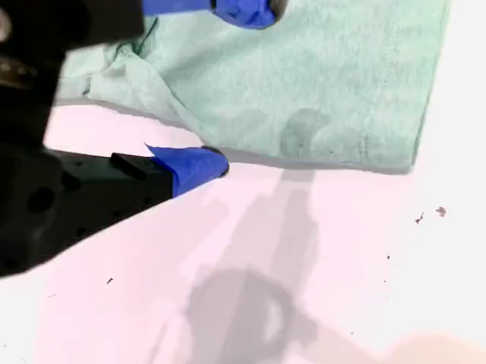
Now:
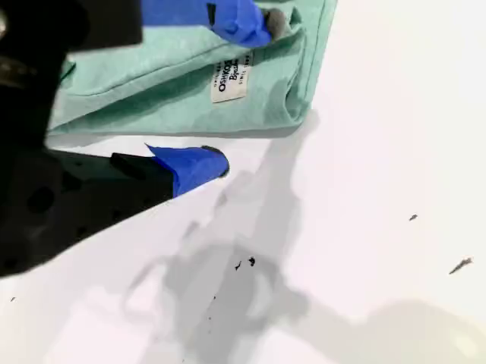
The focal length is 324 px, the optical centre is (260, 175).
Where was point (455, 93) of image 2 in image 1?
out of view
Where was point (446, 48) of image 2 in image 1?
out of view
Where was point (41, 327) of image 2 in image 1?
[147, 311]
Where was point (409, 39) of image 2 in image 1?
out of view
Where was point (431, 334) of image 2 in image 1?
out of view
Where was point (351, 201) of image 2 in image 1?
out of view
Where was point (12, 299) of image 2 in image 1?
[111, 283]
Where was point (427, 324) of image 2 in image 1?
out of view
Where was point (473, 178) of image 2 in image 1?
out of view
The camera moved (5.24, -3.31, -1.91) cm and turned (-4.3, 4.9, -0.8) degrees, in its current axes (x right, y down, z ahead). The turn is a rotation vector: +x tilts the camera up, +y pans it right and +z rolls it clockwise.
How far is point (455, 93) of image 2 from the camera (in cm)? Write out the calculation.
In image 1: out of view, so can't triangulate
Depth ≈ 11.4 cm
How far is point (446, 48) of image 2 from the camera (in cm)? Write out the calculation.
In image 1: out of view, so can't triangulate
Depth ≈ 11.8 cm
